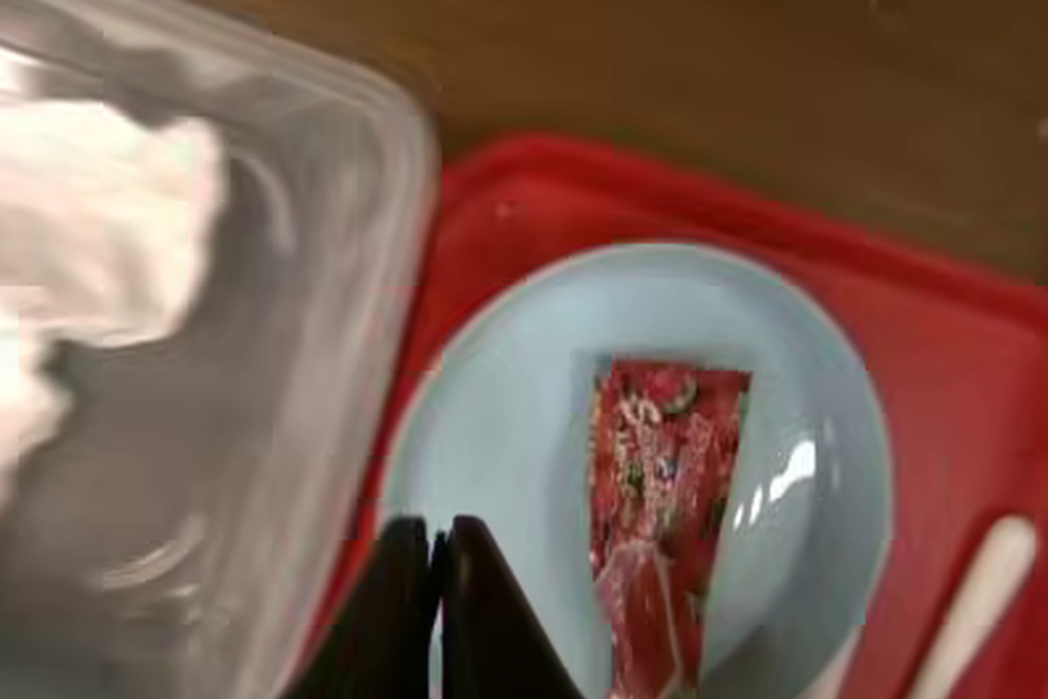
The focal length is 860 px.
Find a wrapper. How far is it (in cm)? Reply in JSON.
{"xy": [657, 493], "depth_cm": 29.7}
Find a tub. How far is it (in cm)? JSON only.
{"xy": [350, 281], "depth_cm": 27.6}
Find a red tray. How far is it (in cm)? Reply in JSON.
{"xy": [972, 350], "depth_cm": 33.3}
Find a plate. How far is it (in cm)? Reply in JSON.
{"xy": [506, 374], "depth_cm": 29.0}
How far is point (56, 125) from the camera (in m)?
0.244
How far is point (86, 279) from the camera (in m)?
0.241
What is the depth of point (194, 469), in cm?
27.0
